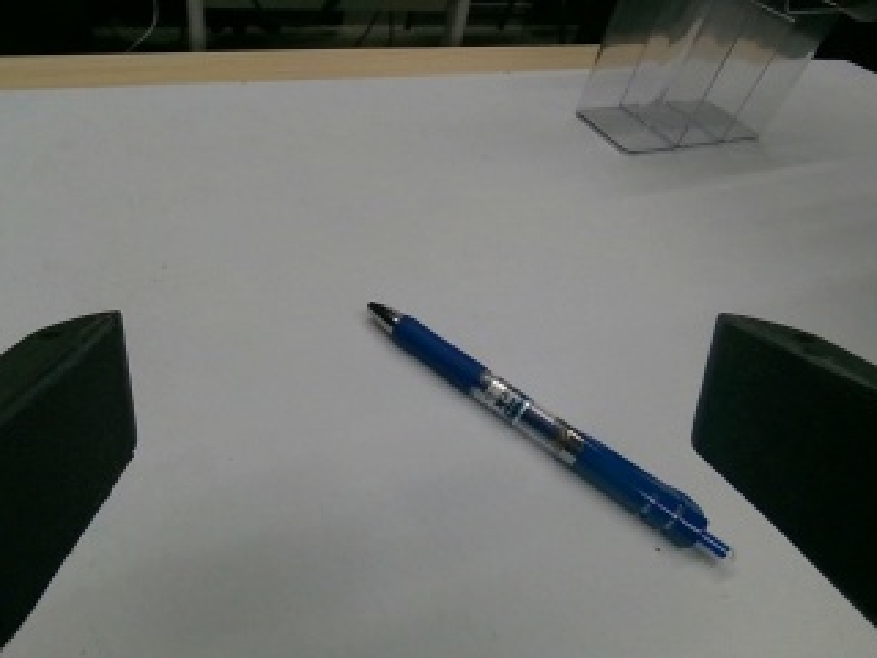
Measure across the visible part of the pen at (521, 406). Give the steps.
Actual size ≈ 14.8 cm
Edges: (379, 304), (729, 554)
Size in the image = sqrt((729 - 379)^2 + (554 - 304)^2) = 430 px
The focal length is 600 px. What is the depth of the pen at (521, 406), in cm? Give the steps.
Depth = focal length * actual size / size in the image = 600 * 14.8 / 430 = 20.7 cm
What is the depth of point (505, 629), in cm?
16.9
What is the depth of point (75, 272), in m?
0.245
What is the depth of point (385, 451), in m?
0.205
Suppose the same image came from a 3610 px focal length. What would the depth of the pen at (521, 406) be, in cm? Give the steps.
Depth = focal length * actual size / size in the image = 3610 * 14.8 / 430 = 124.3 cm
